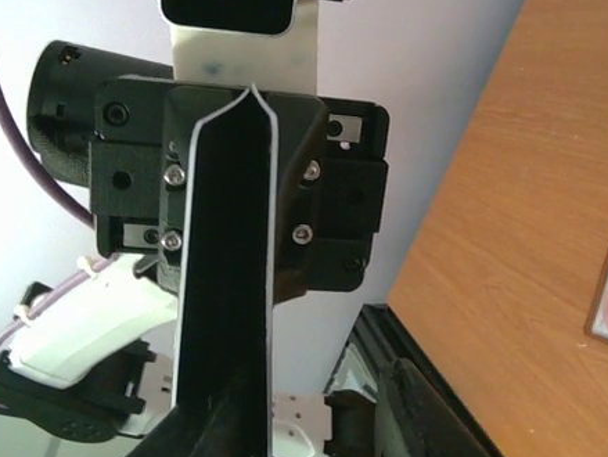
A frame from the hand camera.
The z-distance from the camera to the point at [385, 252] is 88.9 cm.
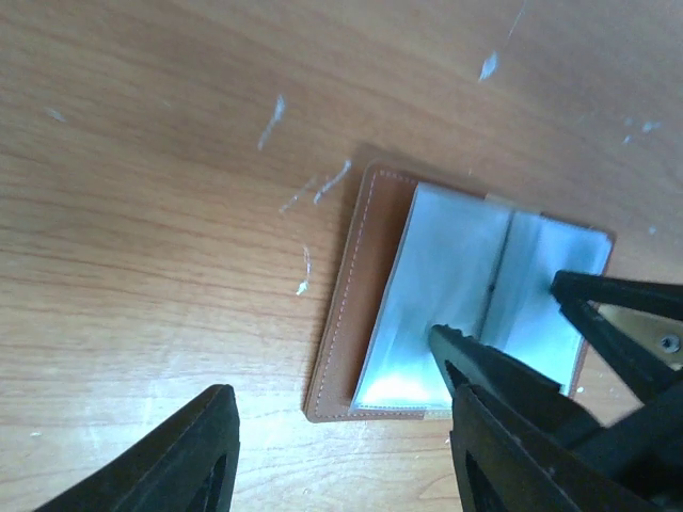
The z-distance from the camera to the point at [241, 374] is 15.3 cm.
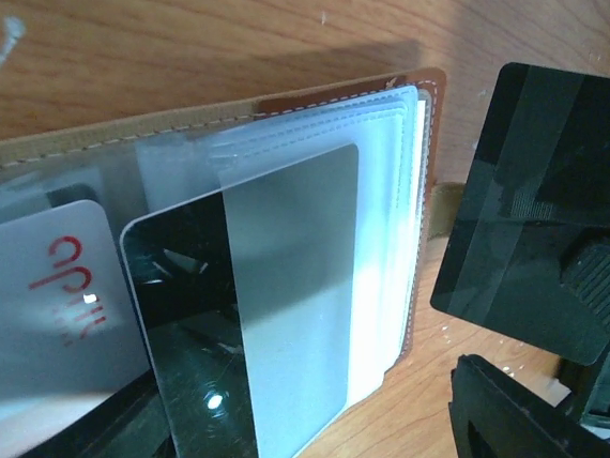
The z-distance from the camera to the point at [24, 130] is 6.5 cm.
